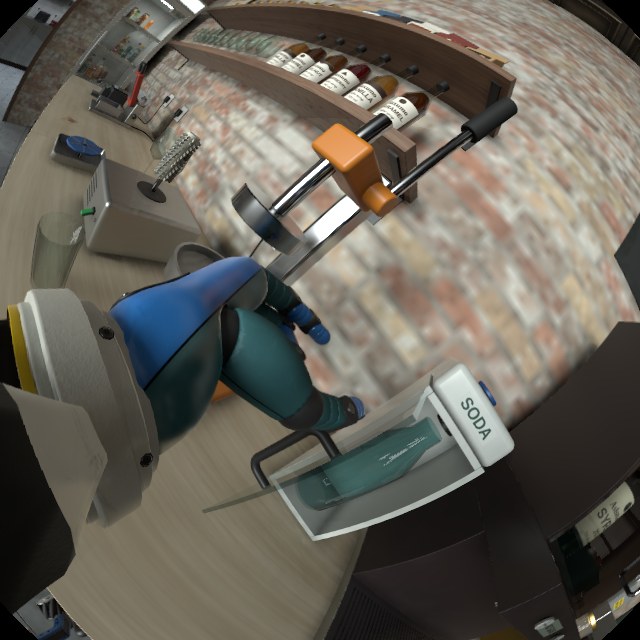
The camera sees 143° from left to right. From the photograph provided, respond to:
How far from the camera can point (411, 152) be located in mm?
346

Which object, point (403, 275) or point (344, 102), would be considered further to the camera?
point (403, 275)

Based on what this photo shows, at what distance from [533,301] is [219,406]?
68.5 cm

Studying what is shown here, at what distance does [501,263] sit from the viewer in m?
0.473

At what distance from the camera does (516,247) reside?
0.456m

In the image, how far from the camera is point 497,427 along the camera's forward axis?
0.233 metres

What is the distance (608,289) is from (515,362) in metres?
0.359

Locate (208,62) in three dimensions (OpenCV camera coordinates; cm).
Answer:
(-53.9, -124.4, 70.4)

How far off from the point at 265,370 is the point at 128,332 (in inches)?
1.83

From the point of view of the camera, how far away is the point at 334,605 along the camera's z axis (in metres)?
0.213

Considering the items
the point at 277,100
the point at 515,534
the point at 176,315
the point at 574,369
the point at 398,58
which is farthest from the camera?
the point at 277,100

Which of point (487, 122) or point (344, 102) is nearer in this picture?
point (487, 122)

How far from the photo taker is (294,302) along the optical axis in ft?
0.558

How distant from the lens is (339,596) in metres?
0.231

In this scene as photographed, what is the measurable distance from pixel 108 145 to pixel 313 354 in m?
1.021

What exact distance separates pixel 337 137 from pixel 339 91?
48.1 centimetres

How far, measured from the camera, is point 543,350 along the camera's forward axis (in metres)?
0.437

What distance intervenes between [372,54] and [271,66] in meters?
0.350

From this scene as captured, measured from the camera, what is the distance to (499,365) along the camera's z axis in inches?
18.86

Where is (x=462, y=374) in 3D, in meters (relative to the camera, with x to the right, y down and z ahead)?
(0.165, 0.063, 0.262)

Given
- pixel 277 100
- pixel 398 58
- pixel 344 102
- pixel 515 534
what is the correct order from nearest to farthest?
1. pixel 515 534
2. pixel 344 102
3. pixel 398 58
4. pixel 277 100

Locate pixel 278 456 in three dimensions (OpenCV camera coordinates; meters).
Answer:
(-0.074, 0.244, 0.411)

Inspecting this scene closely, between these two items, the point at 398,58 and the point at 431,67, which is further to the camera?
the point at 398,58
